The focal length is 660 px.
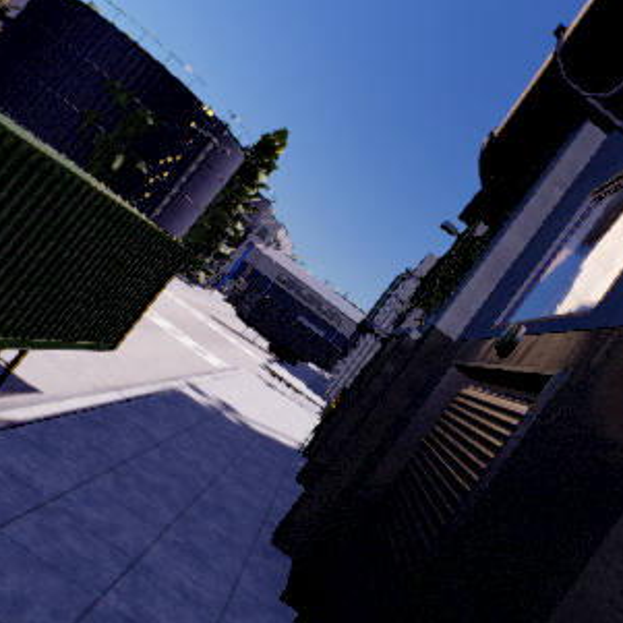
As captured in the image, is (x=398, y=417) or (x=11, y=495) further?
(x=398, y=417)

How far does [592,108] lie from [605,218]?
5.60 feet

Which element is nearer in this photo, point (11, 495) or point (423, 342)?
point (11, 495)

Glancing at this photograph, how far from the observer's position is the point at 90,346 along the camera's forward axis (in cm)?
1214

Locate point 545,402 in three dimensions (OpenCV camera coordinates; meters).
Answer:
(1.90, 0.74, 5.08)

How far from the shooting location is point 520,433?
5.07 metres

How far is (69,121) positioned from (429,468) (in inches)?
1849

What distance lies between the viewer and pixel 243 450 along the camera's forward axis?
57.1 feet

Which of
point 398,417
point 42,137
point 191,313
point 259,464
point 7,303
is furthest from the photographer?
point 42,137

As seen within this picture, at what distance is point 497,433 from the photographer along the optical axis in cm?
669

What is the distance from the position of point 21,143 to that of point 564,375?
5366 mm

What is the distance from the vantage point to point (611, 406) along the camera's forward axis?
267 cm

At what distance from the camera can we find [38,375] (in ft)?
44.6

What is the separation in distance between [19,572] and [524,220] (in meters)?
9.64

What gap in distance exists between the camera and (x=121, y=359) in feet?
63.7

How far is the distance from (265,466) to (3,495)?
9819mm

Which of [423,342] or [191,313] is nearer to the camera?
[423,342]

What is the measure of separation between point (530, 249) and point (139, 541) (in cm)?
764

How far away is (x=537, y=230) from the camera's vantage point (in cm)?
1209

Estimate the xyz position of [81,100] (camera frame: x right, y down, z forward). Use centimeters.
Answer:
(-1505, -1423, 4941)

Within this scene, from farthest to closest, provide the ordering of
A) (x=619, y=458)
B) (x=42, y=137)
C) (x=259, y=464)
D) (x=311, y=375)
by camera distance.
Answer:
(x=311, y=375)
(x=42, y=137)
(x=259, y=464)
(x=619, y=458)

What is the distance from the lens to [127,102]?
49.8m

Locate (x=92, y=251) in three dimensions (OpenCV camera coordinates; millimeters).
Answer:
(-2863, -779, 9708)
